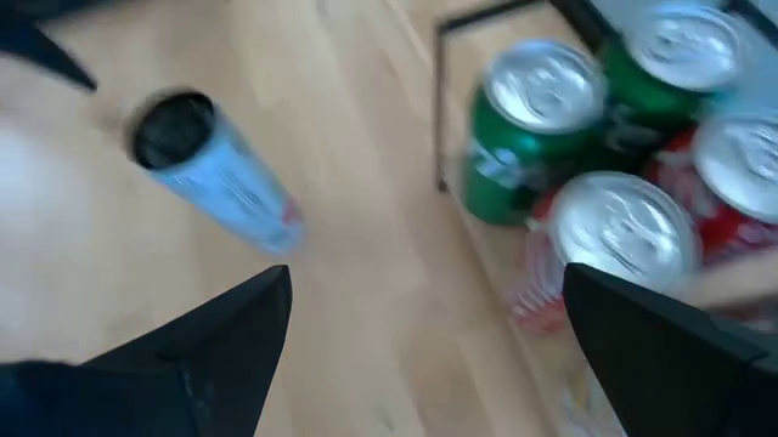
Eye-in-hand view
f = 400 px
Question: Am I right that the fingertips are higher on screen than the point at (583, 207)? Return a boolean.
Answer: False.

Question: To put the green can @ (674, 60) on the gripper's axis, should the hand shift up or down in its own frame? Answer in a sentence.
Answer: In the gripper frame, the vertical direction toward the green can @ (674, 60) is up.

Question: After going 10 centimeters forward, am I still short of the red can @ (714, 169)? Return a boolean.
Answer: false

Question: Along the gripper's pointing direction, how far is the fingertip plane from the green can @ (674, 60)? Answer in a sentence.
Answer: For the fingertips to be even with the green can @ (674, 60), the arm must advance 10.7 centimeters.

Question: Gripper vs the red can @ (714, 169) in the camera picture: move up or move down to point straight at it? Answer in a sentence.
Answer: To line up on the red can @ (714, 169), the camera view shows the gripper should go up.

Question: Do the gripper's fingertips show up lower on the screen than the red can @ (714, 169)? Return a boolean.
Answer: True.

